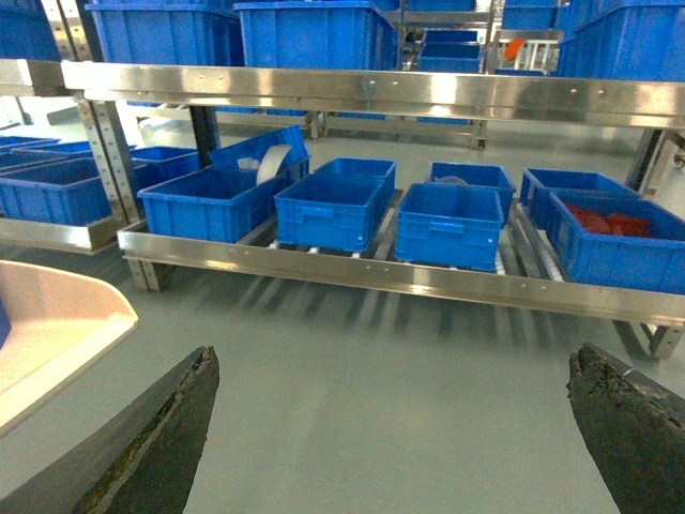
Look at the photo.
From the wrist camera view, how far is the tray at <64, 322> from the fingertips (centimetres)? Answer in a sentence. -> The tray at <64, 322> is located 31.1 cm from the end effector's fingertips.
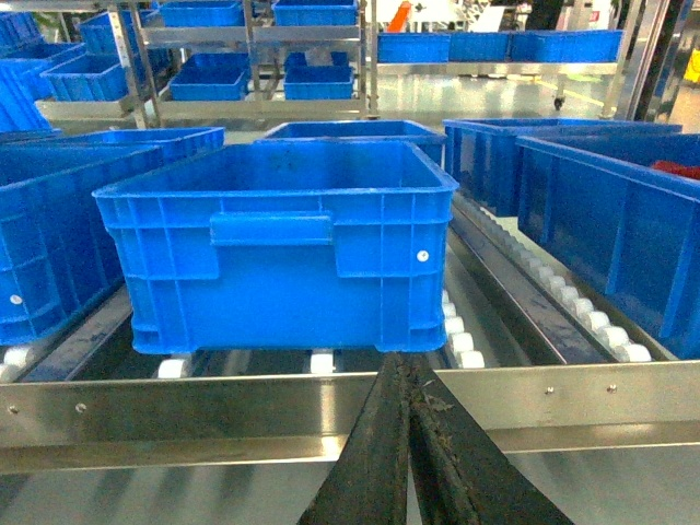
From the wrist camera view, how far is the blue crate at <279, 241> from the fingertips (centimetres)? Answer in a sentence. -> The blue crate at <279, 241> is located 28.3 cm from the end effector's fingertips.
